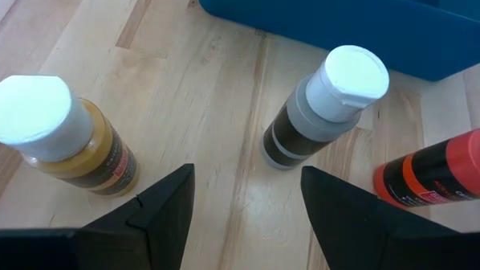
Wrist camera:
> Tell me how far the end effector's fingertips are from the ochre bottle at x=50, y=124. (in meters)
0.074
